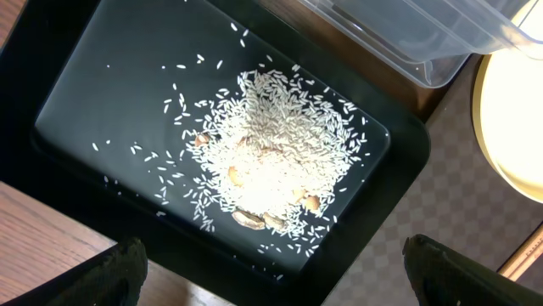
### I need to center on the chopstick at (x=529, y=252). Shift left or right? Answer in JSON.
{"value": "right"}

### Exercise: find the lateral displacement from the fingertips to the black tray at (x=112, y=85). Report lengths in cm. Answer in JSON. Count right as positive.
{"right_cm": -12.2}

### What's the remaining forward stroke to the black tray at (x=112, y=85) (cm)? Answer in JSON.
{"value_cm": 13.8}

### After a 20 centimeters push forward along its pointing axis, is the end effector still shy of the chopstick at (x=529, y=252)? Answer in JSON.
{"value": false}

